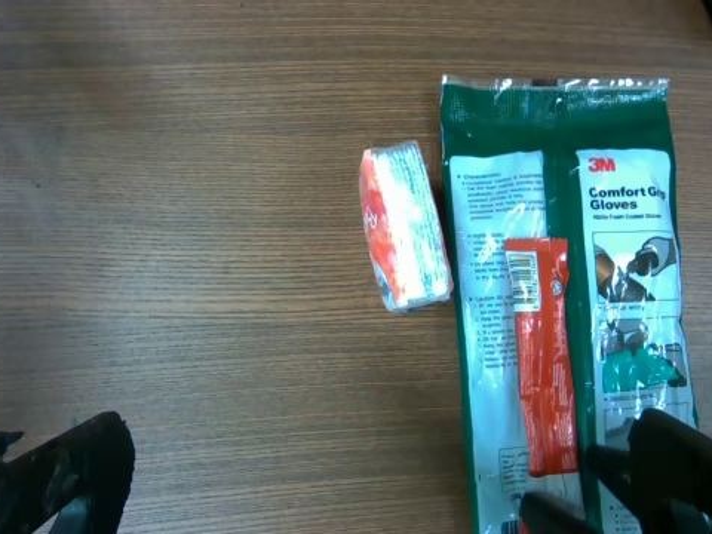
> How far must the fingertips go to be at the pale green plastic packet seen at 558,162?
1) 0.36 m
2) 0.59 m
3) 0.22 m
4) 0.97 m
3
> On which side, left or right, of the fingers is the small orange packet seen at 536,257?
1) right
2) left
1
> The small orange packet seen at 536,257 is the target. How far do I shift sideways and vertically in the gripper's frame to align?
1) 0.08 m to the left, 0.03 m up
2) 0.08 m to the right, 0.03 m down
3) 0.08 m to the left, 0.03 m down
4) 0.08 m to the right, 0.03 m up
2
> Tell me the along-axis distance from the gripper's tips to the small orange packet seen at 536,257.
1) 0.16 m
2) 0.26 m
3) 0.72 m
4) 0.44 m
1
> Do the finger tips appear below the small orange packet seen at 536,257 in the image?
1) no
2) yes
2
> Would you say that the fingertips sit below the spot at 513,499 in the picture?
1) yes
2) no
2
